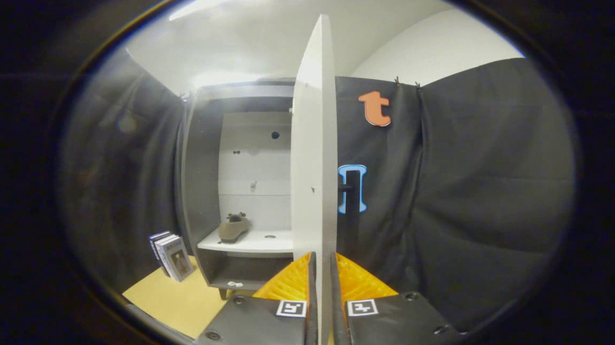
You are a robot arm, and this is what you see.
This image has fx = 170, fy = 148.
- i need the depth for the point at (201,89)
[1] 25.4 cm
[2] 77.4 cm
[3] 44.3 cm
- [3] 44.3 cm
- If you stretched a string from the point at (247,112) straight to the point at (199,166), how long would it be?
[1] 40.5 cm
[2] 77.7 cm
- [1] 40.5 cm
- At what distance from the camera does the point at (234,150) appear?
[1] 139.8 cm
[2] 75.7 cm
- [2] 75.7 cm
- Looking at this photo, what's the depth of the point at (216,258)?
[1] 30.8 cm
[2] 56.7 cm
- [2] 56.7 cm
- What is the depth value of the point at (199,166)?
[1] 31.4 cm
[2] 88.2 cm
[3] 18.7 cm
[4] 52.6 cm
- [4] 52.6 cm
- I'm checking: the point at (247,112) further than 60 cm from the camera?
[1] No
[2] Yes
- [2] Yes
